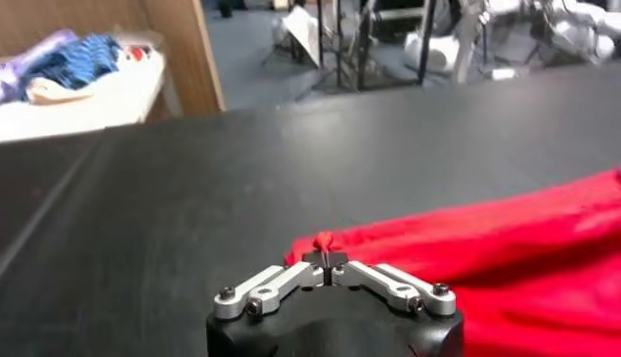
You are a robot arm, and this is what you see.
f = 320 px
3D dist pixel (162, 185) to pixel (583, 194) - 485 millimeters
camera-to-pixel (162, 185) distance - 406 millimeters
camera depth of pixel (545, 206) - 322 millimeters
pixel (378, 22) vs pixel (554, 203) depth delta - 3332 millimeters
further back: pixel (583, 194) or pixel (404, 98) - pixel (404, 98)
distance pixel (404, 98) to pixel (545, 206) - 310 millimeters
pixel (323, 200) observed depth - 368 millimeters
